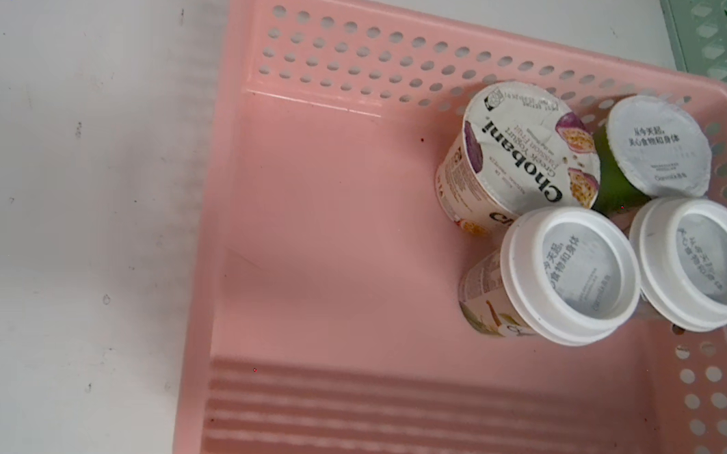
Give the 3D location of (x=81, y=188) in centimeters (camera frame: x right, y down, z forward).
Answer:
(-17.8, -2.4, 26.2)

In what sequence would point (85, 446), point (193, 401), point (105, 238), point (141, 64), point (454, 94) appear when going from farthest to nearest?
point (454, 94) > point (141, 64) > point (105, 238) > point (85, 446) > point (193, 401)

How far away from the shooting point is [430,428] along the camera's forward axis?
294 mm

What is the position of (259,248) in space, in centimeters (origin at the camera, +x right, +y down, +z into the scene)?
(-6.8, 1.3, 29.0)

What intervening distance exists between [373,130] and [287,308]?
144mm

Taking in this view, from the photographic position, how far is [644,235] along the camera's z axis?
30.4cm

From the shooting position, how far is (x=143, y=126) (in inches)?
11.48

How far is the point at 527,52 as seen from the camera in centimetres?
32.4

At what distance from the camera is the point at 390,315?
1.014ft

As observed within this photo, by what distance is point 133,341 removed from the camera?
243 mm

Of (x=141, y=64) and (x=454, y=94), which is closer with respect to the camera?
(x=141, y=64)

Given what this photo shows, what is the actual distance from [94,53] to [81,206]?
110 millimetres

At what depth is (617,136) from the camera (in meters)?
0.34

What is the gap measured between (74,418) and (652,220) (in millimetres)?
340

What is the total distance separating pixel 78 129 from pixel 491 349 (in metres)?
0.30

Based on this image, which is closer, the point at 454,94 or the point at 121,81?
the point at 121,81

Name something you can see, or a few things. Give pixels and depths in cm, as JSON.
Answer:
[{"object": "wider Chobani cup", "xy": [521, 144], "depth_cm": 32.7}, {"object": "green cup", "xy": [656, 144], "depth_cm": 34.9}]

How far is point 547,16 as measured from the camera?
477mm
